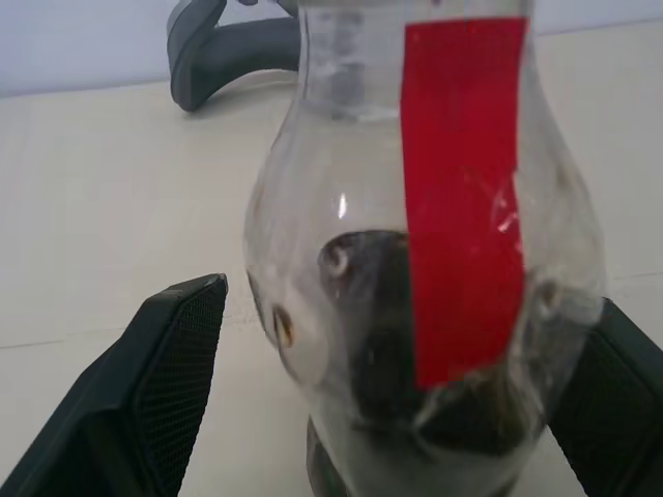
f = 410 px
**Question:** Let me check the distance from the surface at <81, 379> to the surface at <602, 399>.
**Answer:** ~8.3 cm

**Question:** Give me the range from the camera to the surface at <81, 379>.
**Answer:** ~6.0 cm

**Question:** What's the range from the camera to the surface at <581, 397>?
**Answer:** ~7.1 cm

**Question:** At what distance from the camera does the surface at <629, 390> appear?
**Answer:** ~6.2 cm

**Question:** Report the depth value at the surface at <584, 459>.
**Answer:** ~7.1 cm

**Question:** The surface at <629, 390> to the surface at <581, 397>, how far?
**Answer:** ~1.0 cm

